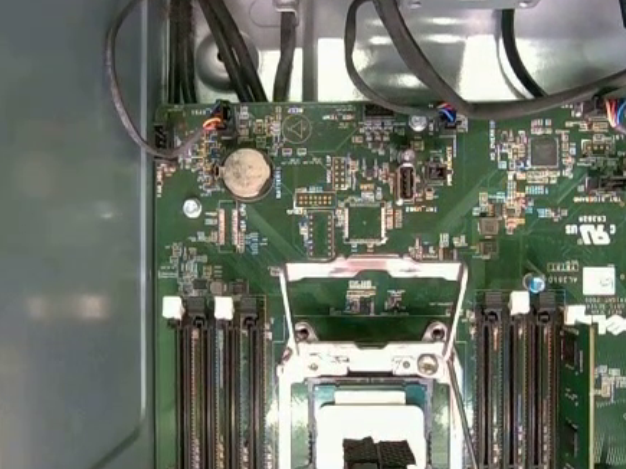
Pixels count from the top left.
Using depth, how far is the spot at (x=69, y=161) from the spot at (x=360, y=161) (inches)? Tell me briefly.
Around 4.4 inches, point to point.
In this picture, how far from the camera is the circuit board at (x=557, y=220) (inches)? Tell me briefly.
9.0 inches, roughly.
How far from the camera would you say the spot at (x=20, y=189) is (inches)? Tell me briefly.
Looks like 6.1 inches.
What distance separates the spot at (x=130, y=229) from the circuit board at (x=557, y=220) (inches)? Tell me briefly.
Looks like 6.8 inches.
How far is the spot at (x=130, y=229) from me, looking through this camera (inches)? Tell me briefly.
8.9 inches from the camera.
